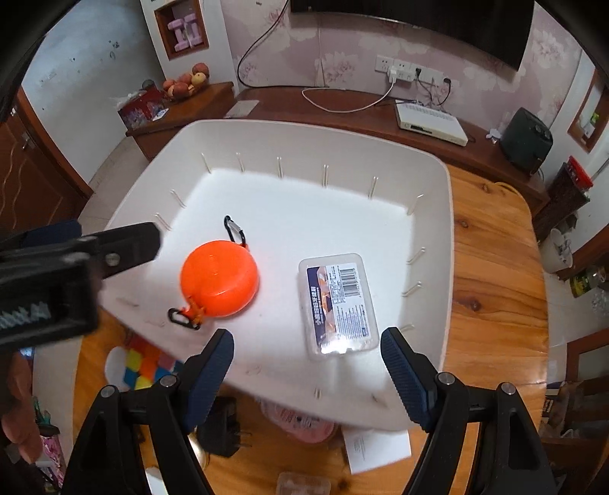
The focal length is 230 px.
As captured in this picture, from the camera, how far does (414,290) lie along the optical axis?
8.09 inches

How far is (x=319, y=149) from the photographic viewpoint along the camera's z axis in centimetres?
23.4

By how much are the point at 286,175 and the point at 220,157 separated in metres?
0.098

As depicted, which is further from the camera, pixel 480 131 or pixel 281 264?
pixel 480 131

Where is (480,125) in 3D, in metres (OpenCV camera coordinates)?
(0.947, -0.789, 0.844)

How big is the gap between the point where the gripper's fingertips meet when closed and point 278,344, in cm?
9.2

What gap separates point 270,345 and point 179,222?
19.6cm

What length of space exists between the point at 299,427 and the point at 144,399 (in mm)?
148

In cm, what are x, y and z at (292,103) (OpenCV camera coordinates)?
(-7.5, -76.1, 89.1)

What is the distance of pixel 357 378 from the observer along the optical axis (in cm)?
19.5

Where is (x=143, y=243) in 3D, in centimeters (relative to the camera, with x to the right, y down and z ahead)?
(-7.6, -1.1, 8.8)

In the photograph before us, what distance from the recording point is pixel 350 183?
0.265 m

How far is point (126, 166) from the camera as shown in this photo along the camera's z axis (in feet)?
4.509

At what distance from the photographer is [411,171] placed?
217mm

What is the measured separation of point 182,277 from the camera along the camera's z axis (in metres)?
0.196

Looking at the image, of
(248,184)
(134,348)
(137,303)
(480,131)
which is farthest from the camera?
(480,131)

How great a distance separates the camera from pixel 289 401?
12.2 centimetres

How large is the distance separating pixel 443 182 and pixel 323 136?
0.130 meters

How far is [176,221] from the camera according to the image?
0.270 meters

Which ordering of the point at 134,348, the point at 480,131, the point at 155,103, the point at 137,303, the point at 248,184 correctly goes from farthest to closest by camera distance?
the point at 480,131 > the point at 155,103 > the point at 248,184 > the point at 137,303 > the point at 134,348

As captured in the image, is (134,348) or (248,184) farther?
(248,184)

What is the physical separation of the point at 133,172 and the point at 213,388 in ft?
6.444

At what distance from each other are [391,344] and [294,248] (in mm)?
170

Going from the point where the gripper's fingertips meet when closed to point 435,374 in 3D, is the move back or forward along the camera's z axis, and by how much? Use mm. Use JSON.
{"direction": "back", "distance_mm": 56}

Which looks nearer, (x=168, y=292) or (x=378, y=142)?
(x=378, y=142)

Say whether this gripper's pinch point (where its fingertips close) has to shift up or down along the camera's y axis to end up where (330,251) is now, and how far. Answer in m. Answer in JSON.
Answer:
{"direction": "up", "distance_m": 0.055}

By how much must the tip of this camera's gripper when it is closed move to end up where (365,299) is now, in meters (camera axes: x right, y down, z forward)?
(0.047, -0.011, 0.063)
